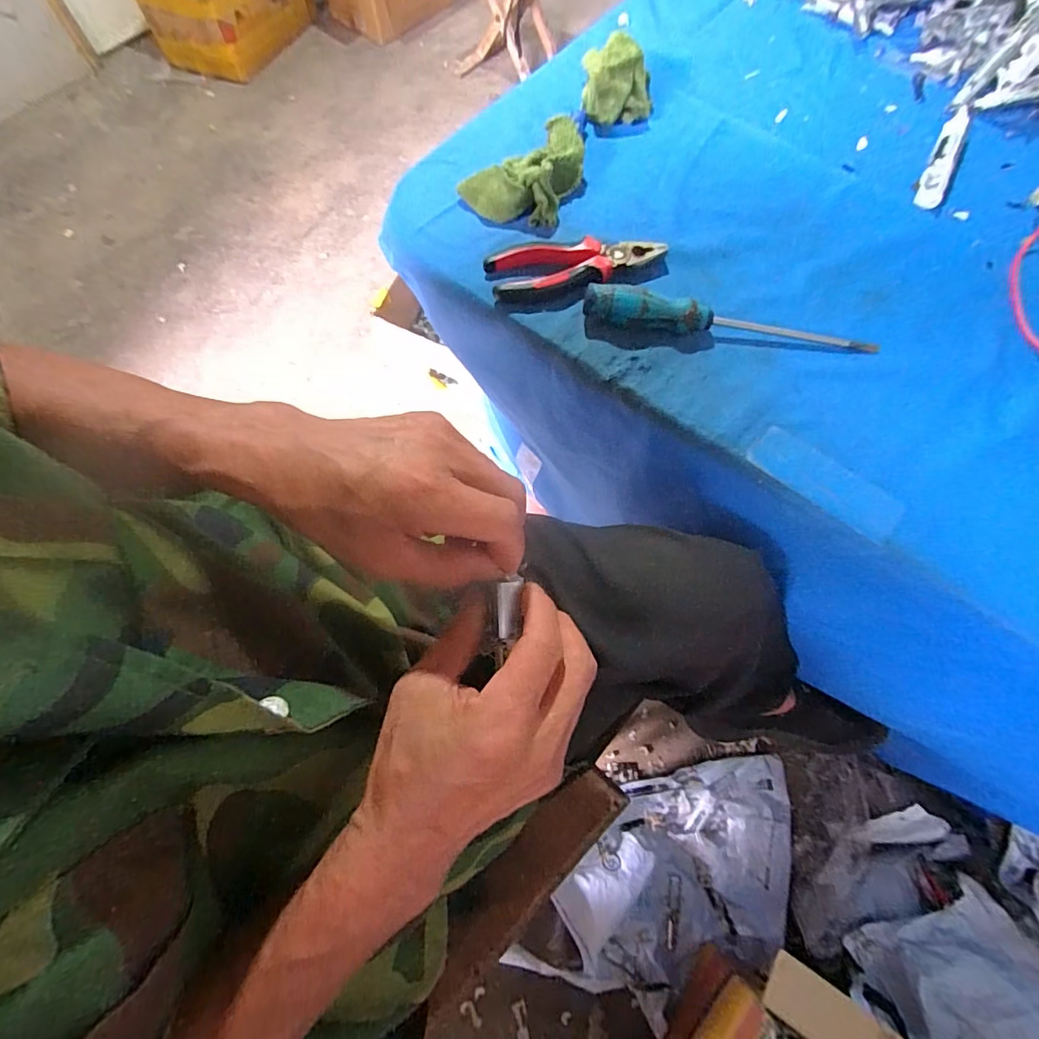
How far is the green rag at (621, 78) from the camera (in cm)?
52.6
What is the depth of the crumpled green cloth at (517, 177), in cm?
49.1
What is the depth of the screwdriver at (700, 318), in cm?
42.0
